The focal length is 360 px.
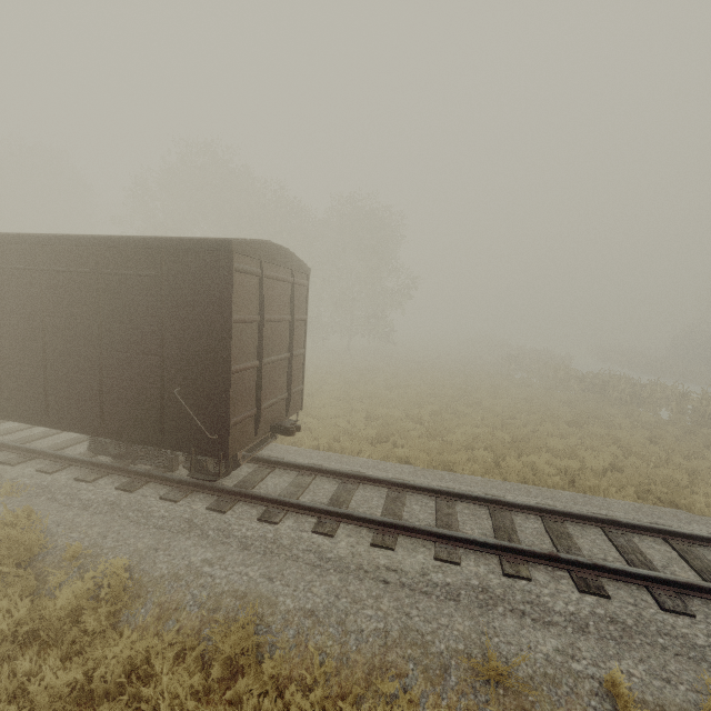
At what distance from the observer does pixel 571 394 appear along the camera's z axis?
19.9 meters

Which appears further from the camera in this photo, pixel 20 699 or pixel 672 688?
pixel 672 688

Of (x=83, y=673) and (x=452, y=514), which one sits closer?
(x=83, y=673)

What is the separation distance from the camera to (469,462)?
35.0 feet

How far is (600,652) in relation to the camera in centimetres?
442

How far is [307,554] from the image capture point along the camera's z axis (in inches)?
224

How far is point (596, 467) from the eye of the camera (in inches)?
406

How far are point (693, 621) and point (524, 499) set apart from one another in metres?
3.14

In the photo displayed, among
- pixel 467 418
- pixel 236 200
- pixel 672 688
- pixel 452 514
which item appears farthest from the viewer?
pixel 236 200

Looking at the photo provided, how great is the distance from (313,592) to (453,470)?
6.37 m

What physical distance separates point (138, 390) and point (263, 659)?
4.63 metres

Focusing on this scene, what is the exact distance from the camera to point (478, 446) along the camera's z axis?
11656 millimetres

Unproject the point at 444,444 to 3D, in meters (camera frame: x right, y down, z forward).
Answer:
(2.77, 2.77, 10.99)

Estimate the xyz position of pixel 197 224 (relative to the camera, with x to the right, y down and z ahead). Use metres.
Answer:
(-12.39, -10.21, 27.81)

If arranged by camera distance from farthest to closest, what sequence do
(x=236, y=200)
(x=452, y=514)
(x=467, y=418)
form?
(x=236, y=200), (x=467, y=418), (x=452, y=514)

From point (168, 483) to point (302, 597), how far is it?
393 centimetres

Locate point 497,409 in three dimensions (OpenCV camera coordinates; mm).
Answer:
(6437, 2449, 16156)

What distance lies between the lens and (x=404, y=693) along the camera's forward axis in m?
4.02

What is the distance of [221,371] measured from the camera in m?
5.94

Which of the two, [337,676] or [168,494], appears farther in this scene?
[168,494]

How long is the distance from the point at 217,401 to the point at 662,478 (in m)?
12.0

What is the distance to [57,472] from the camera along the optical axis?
757 cm
